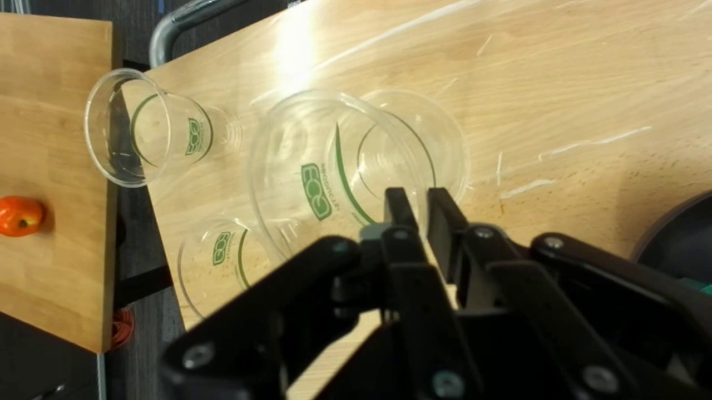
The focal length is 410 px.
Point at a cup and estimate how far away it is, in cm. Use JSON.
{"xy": [154, 132], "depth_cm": 46.5}
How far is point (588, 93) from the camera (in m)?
0.310
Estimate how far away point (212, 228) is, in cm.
45.2
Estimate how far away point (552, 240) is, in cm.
12.1
